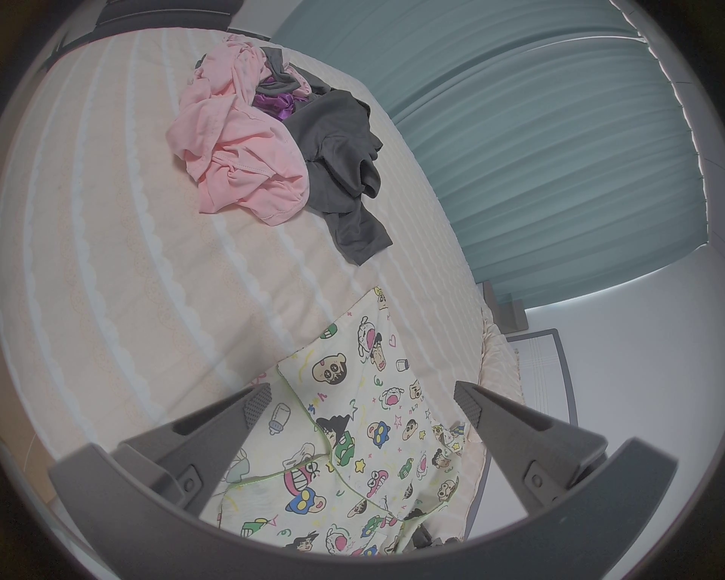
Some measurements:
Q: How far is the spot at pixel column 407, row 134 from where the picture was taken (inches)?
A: 42.4 in
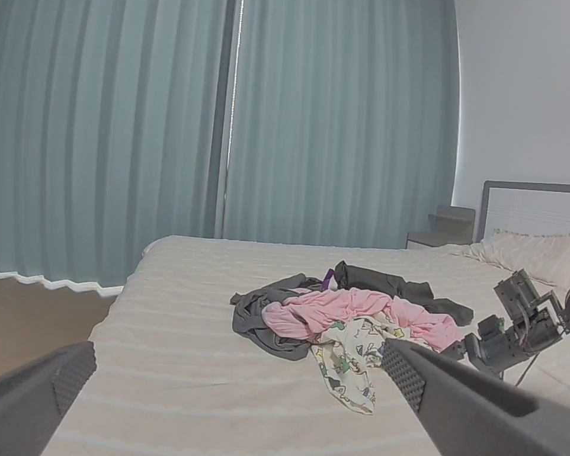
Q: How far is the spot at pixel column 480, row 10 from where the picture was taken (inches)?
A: 68.6 in
